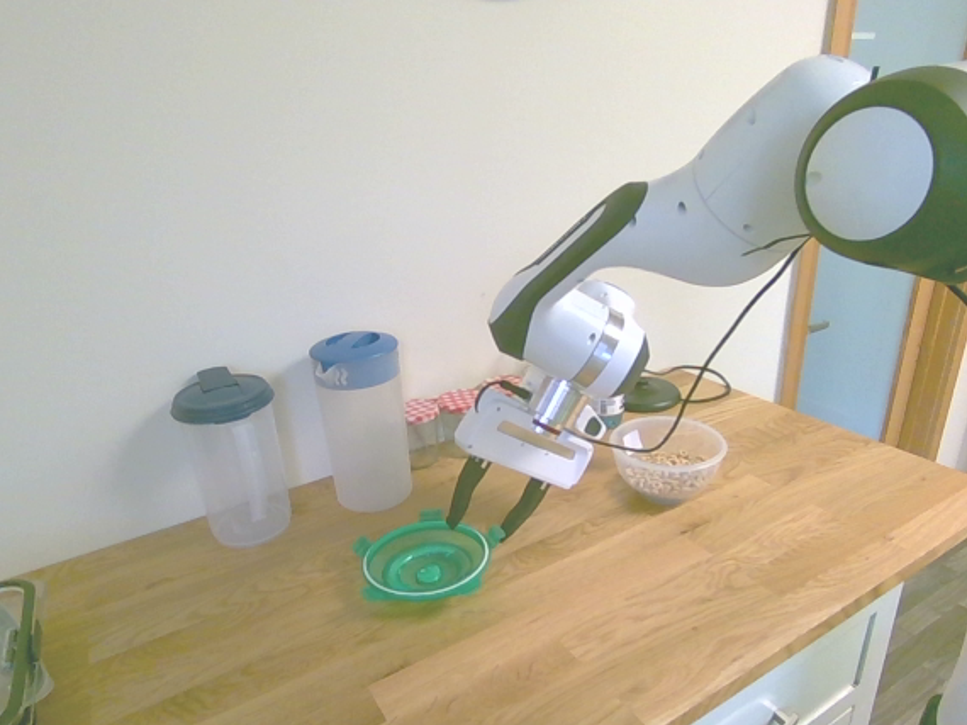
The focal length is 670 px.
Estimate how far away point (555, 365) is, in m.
0.727
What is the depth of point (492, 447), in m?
0.813
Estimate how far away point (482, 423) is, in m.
0.793
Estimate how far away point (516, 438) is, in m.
0.826
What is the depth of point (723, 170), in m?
0.498
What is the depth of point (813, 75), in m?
0.446
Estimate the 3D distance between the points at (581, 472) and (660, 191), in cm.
43.1
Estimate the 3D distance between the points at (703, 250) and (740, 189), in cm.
5.8
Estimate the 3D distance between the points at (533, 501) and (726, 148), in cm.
51.4
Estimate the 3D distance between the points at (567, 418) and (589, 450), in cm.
8.7
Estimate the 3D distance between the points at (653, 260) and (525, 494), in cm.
40.8
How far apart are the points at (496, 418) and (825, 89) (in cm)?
46.8
